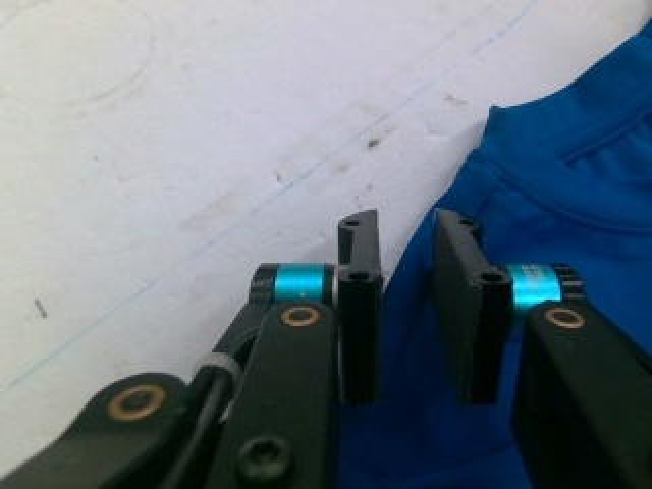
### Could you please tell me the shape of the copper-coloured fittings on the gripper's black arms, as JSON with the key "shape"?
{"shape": "ring"}

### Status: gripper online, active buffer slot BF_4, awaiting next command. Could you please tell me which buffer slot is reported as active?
The active buffer slot is BF_4.

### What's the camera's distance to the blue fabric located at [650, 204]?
115 millimetres.

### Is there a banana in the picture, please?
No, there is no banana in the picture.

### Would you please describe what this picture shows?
A black two-fingered gripper with shiny turquoise bands is positioned over the edge of a piece of blue fabric lying on a marked white surface.

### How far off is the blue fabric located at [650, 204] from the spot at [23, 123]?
181 millimetres.

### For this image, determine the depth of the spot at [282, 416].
52 millimetres.

